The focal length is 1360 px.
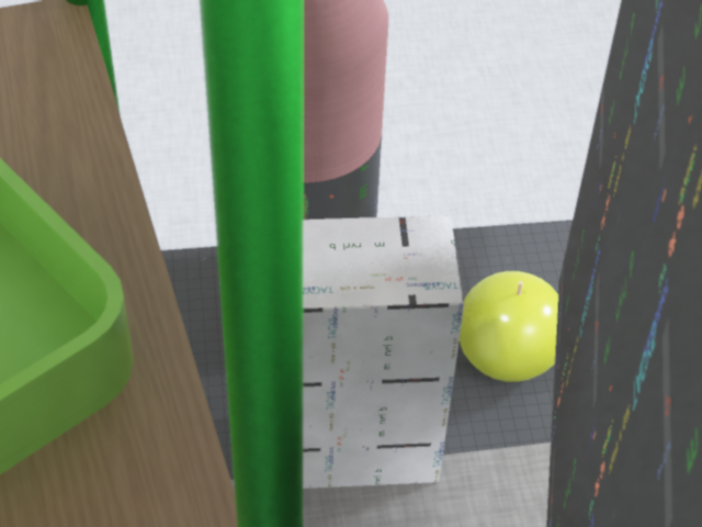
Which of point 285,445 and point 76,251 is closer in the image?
point 285,445

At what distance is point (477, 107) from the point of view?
2.14m

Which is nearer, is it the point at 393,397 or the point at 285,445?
the point at 285,445

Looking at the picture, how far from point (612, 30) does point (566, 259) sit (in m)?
1.64

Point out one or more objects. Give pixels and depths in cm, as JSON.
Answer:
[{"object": "box", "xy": [378, 348], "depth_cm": 68.7}]

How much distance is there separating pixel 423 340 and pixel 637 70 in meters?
0.22

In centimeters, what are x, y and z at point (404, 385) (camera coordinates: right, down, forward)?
(2.8, 6.4, 71.3)

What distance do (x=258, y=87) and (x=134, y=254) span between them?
0.29 metres

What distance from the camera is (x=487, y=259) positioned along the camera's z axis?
904 mm

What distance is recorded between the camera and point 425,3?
2301mm

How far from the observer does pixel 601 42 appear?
7.375 ft

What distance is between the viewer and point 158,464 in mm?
460

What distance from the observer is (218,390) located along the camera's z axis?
0.83m

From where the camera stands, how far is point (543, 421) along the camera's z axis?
0.82 metres

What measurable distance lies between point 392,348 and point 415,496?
132 mm

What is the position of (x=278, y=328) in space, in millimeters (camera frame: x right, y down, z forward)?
(-16, 14, 298)

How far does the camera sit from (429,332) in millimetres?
679

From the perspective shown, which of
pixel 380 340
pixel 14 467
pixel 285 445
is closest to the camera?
pixel 285 445
